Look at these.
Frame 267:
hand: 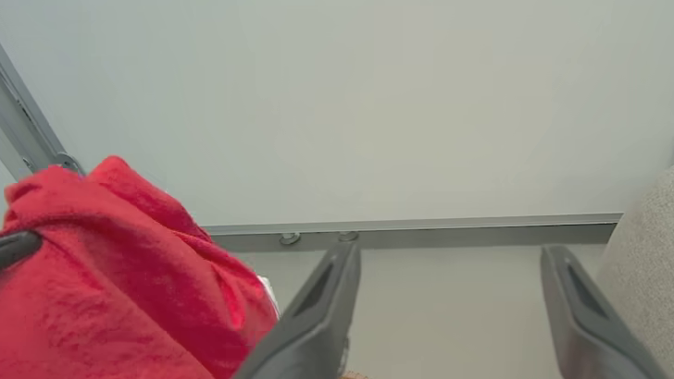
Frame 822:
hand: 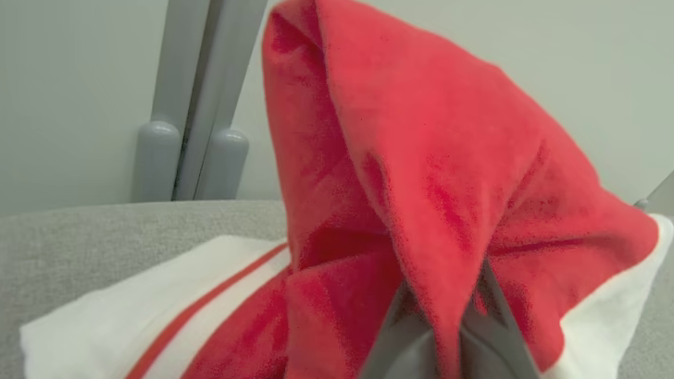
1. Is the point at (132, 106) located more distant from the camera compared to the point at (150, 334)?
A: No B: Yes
B: Yes
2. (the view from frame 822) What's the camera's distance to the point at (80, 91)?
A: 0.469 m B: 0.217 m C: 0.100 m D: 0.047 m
A: 0.469 m
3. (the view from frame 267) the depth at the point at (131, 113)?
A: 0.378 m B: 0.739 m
B: 0.739 m
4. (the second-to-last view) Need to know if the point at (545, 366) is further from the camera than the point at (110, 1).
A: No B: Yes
A: No
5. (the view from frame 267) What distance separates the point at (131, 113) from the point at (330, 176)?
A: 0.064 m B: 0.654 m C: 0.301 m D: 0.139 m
C: 0.301 m
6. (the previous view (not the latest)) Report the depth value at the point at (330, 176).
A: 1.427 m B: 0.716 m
B: 0.716 m
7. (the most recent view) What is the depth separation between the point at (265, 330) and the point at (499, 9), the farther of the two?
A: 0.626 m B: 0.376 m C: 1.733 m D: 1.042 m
B: 0.376 m
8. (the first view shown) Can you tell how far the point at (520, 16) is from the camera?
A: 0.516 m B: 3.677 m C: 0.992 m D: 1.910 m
A: 0.516 m
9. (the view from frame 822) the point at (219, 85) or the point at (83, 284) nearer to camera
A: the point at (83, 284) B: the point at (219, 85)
A: the point at (83, 284)
